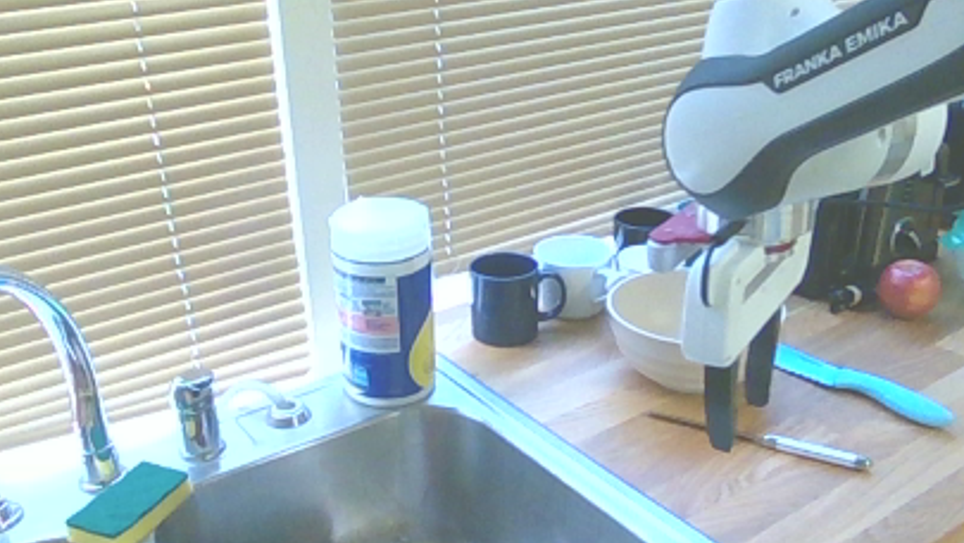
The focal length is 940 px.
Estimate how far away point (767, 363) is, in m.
0.799
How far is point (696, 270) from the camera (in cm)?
66.8
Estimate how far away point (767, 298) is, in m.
0.731
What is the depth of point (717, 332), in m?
0.664
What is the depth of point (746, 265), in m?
0.674
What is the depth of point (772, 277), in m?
0.733
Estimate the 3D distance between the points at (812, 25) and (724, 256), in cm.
16.4
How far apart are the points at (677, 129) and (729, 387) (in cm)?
23.7
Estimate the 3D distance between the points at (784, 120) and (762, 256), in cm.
20.7
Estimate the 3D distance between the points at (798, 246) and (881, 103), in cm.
33.2
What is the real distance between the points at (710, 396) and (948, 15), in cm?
37.1
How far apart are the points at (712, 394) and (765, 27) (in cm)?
27.6
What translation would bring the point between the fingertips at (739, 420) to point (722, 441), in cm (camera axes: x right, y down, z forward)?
-2.7, 1.1, -3.9
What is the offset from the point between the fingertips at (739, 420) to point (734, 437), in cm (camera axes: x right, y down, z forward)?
-1.9, 0.6, -4.5
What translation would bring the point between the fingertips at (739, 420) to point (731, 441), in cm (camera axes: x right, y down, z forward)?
-2.1, 1.0, -4.4
